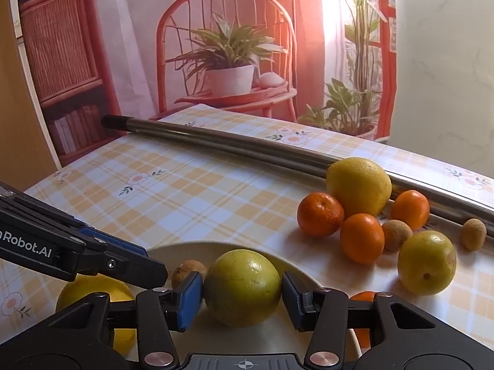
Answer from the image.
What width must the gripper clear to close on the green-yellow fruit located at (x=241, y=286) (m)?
0.037 m
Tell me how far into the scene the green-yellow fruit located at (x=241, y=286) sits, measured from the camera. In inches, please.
The depth is 4.8 in.
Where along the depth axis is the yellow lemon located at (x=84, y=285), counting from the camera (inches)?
I'd estimate 5.5 in.
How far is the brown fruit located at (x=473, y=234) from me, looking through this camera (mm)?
Roughly 183 mm from the viewpoint.
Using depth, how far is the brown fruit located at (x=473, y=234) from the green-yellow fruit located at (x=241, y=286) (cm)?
The distance is about 21.1 cm.
